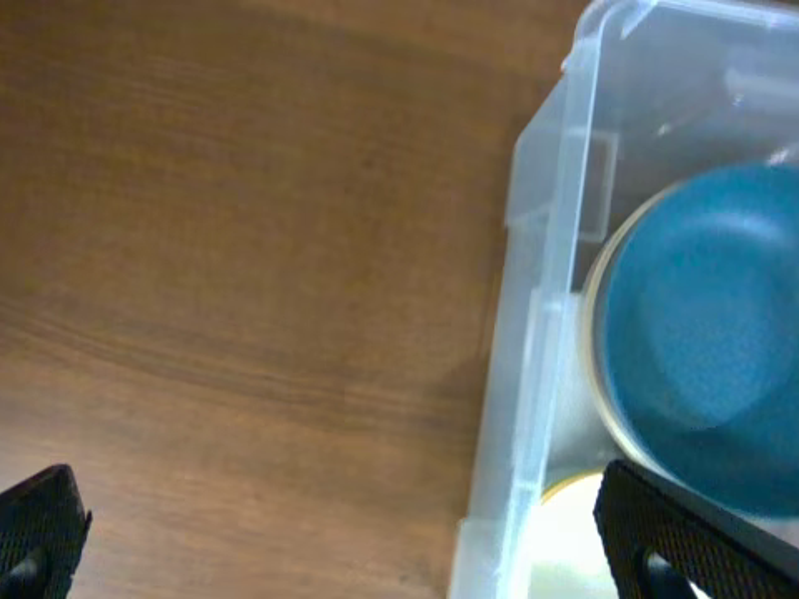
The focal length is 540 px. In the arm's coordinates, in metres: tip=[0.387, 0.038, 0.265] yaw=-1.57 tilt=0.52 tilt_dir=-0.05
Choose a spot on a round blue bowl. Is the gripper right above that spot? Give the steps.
Round blue bowl: pixel (734, 321)
Going straight down, the gripper lands at: (332, 375)
Error right in the picture ≈ 0.267 m
Error up in the picture ≈ 0.039 m
Picture right, in the arm's axes = (cos(yaw), sin(yaw)) = (cos(-1.57), sin(-1.57)) = (0.001, -1.000)
Picture up, in the arm's axes = (-sin(yaw), cos(yaw)) = (1.000, 0.001)
Move = error right × picture right + error up × picture up = 0.267 × (0.001, -1.000) + 0.039 × (1.000, 0.001) = (0.039, -0.267) m
Goal = tip + move = (0.387, 0.038) + (0.039, -0.267) = (0.426, -0.229) m
Distance to move = √(0.039² + (-0.267)²) = 0.270 m
Lined up (within 0.02 m)? 0.270 ≥ 0.02, so no
